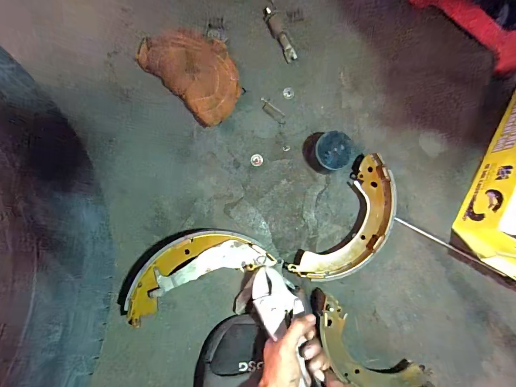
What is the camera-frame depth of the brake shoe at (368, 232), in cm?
47.5
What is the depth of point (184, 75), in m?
0.450
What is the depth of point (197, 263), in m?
0.418
